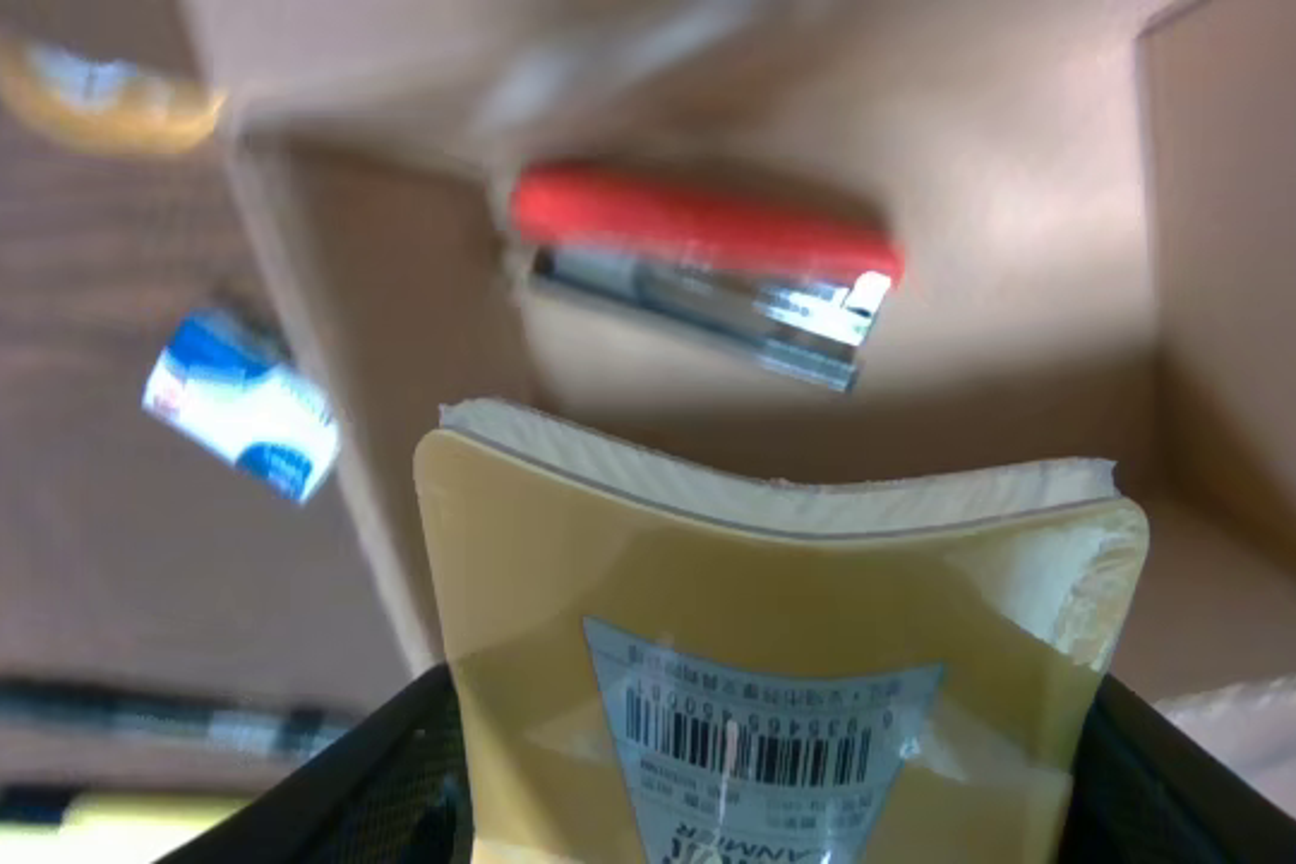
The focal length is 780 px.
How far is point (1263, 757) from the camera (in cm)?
25.9
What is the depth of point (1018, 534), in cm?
6.9
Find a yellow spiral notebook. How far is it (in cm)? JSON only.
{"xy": [781, 668], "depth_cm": 6.9}
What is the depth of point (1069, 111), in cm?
20.8
